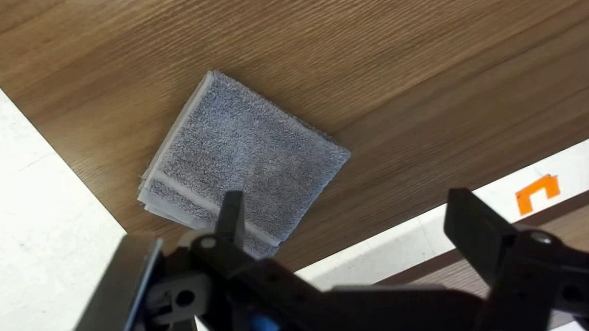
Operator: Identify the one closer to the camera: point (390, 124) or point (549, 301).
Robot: point (549, 301)
